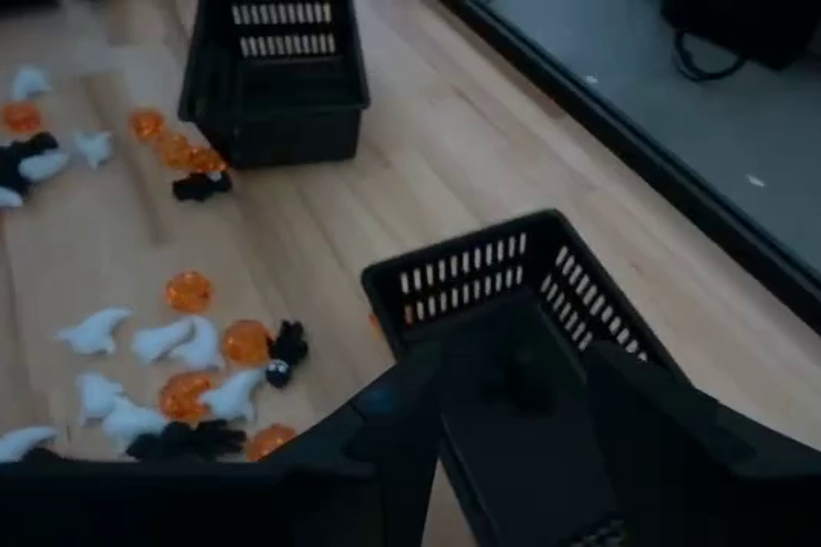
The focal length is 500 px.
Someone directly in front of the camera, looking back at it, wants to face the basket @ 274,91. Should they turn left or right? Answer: Right.
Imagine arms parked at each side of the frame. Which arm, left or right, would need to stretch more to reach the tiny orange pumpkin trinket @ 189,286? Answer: Right.
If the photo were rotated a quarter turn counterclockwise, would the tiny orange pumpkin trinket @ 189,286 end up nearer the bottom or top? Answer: Bottom.
